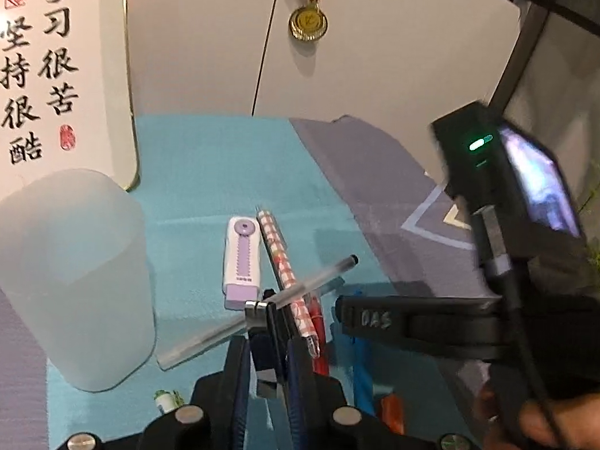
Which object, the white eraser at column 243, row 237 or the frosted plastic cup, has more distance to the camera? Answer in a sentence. The white eraser is further away.
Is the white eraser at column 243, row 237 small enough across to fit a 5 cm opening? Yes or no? Yes.
